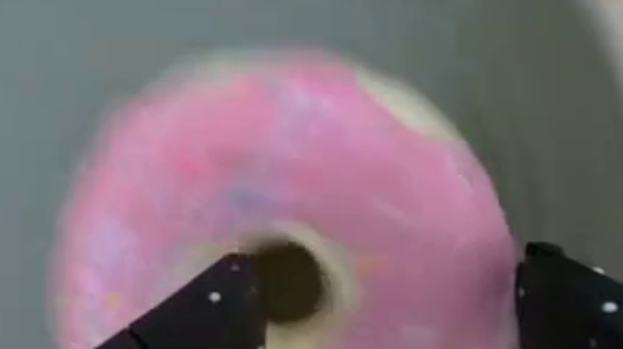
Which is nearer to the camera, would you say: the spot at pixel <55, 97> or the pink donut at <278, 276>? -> The closer one is the pink donut at <278, 276>.
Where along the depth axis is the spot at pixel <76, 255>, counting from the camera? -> The spot at pixel <76, 255> sits about 12.7 centimetres away.
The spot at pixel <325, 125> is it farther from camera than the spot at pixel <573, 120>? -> no
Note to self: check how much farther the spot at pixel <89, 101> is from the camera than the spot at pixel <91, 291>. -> It's 2.7 centimetres farther away.
